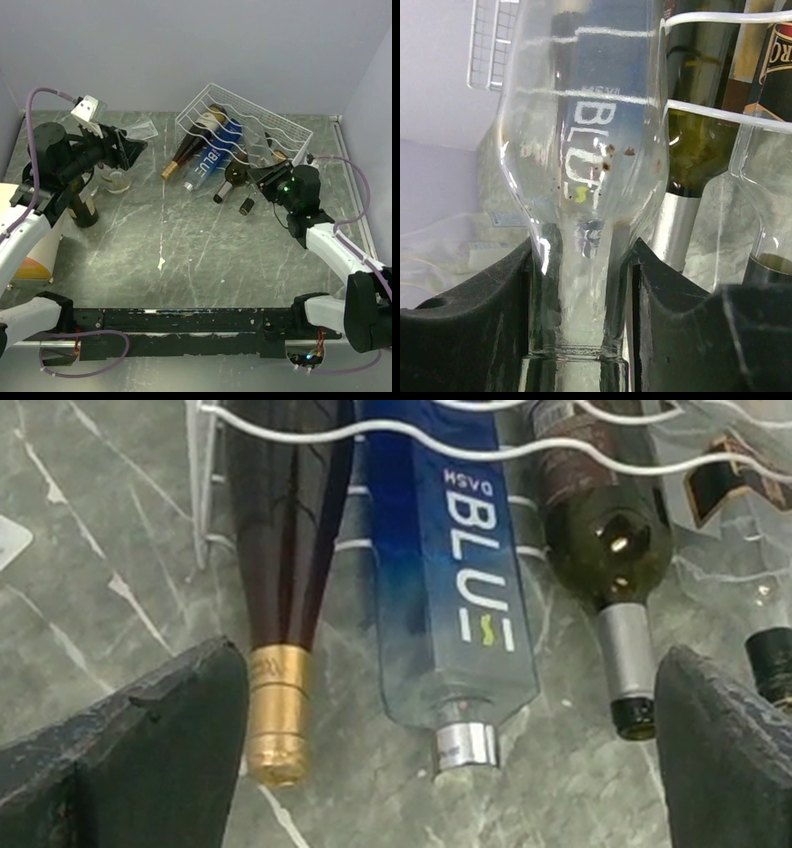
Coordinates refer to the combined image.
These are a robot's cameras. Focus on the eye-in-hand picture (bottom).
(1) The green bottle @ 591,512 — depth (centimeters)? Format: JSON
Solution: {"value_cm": 51}
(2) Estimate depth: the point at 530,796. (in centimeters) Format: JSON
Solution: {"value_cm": 49}
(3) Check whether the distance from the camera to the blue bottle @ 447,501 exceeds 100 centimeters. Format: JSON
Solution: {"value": false}
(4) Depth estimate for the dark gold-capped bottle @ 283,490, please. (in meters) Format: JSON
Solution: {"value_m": 0.50}
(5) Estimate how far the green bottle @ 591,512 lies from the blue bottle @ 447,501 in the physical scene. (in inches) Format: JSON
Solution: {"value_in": 3}
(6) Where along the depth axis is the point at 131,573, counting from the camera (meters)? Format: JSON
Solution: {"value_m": 0.53}
